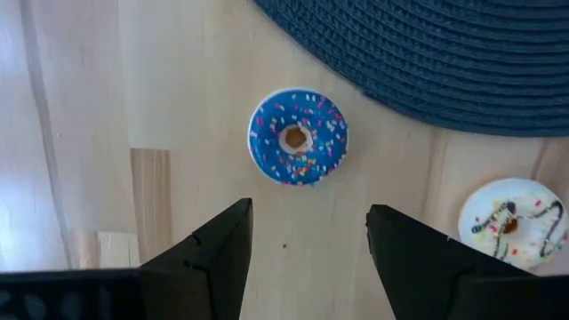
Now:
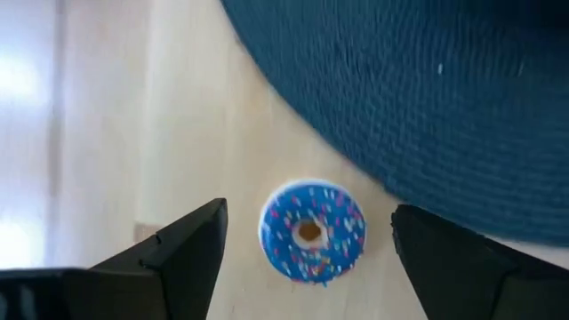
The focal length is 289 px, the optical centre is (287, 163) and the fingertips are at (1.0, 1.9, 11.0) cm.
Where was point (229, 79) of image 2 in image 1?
out of view
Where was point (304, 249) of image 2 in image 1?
[291, 153]
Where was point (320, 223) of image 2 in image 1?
[305, 127]
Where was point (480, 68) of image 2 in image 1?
out of view
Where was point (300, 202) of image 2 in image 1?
[284, 108]
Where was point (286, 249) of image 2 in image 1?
[274, 154]
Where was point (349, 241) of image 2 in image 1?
[332, 141]
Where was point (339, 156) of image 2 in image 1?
[319, 63]
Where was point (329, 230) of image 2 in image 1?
[313, 133]
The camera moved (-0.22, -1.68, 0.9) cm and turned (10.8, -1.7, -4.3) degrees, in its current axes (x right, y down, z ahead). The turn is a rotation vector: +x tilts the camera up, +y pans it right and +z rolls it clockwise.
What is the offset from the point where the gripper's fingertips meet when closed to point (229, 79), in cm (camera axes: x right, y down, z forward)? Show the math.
In image 1: out of view, so can't triangulate
Depth: about 14.0 cm
Right of the camera = (x - centre x) * depth / focal length = (229 - 287) * 14.0 / 289 = -2.8 cm
Down from the camera = (y - centre y) * depth / focal length = (79 - 163) * 14.0 / 289 = -4.1 cm
From the fingertips = (right, down, depth) - fingertips = (-2.8, -4.1, 14.0) - (1.0, 1.9, 11.0) = (-3.8, -6.0, 3.0) cm
Between the fingers? no
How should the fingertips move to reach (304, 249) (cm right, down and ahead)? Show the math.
In image 1: (291, 153)
Lens distortion: small
Without the rotation = (291, 153) rotated by (-10.8, 1.7, 4.3) degrees = (298, 208)
Disparity in y = 208 - 249 = -41 px
Pixels from centre = 208 - 163 = 45 px
Depth = (focal length * move down - pixels from centre * move ahead) / disparity = (289 * (-1.68) - 45 * 0.9) / (-41) = (-485.52 - 40.5) / (-41) = -526.02 / (-41) = 12.8 cm
Right of the camera = (x - centre x) * depth / focal length = (304 - 287) * 12.8 / 289 = 0.8 cm
Down from the camera = (y - centre y) * depth / focal length = (249 - 163) * 12.8 / 289 = 3.8 cm
From the fingertips = (right, down, depth) - fingertips = (0.8, 3.8, 12.8) - (1.0, 1.9, 11.0) = (-0.2, 1.9, 1.8) cm
Between the fingers? no
